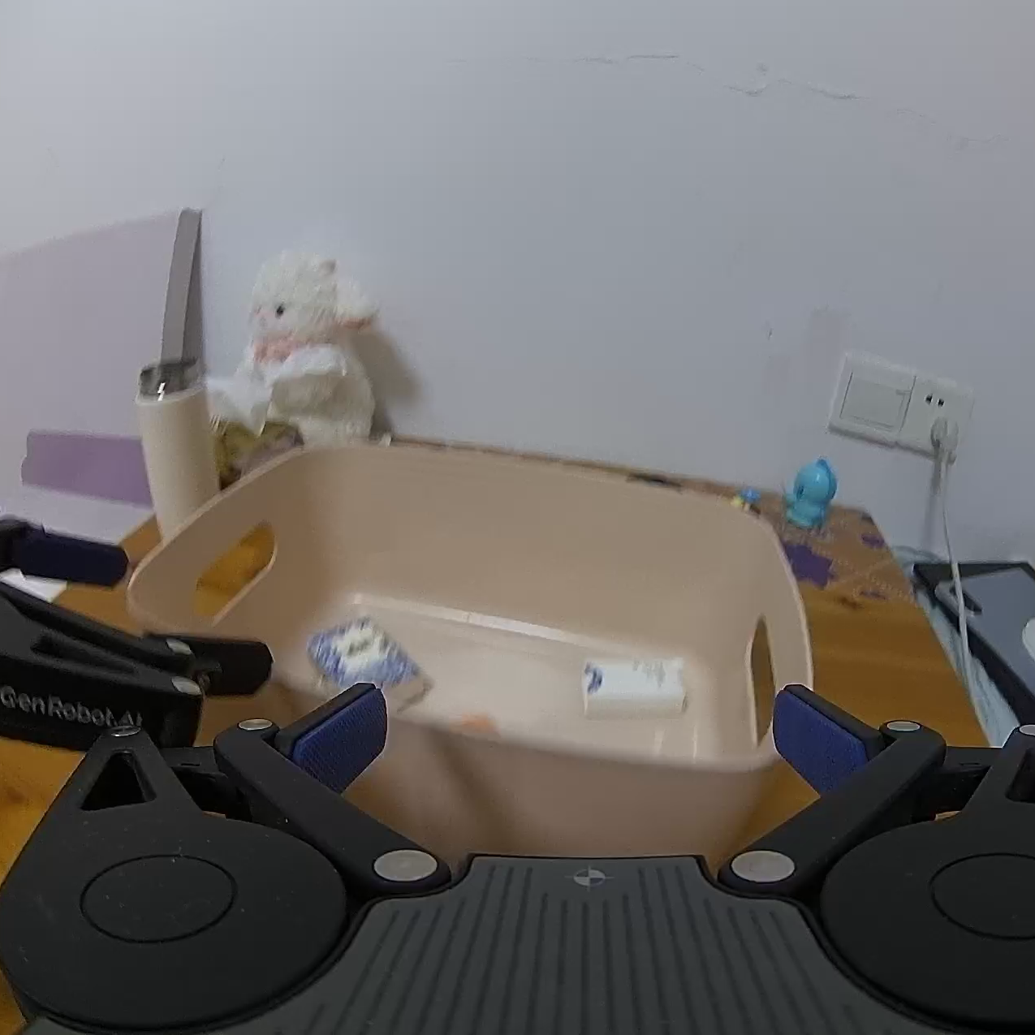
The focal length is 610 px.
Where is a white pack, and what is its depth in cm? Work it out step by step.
Pixel: (635, 688)
Edges: (582, 689), (684, 687)
Size in pixels = √((684 - 582)² + (689 - 687)²) = 102 px
True size ≈ 6.3 cm
Distance = focal length · true size / size in pixels = 610 · 6.3 / 102 = 37.7 cm
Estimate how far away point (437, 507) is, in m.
0.39
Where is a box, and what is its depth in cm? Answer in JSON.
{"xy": [361, 658], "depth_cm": 33.8}
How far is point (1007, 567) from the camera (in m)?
0.66
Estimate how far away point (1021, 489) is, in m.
0.64
